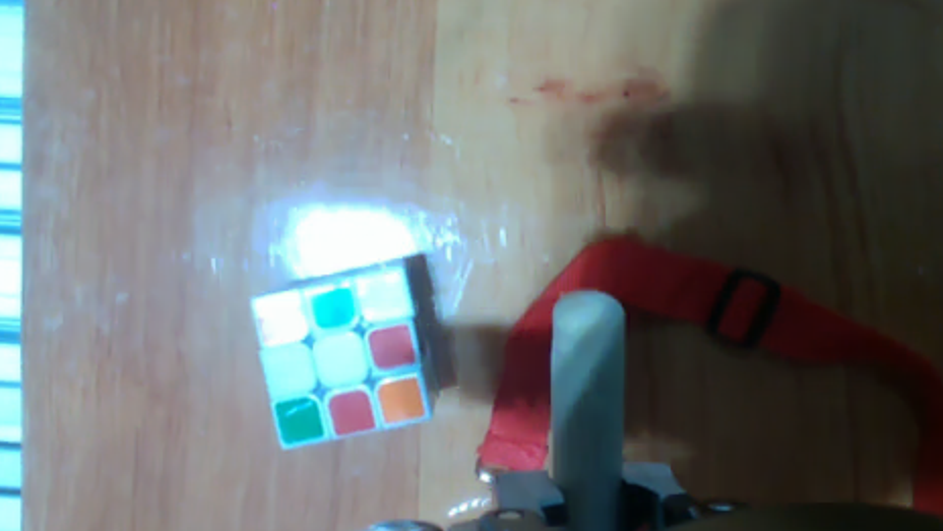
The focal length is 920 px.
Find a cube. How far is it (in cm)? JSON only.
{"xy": [344, 324], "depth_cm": 31.5}
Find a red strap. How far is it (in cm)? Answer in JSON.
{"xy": [665, 283], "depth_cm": 36.0}
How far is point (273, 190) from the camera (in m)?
0.370
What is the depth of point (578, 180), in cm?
36.4
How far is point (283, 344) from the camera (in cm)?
31.7
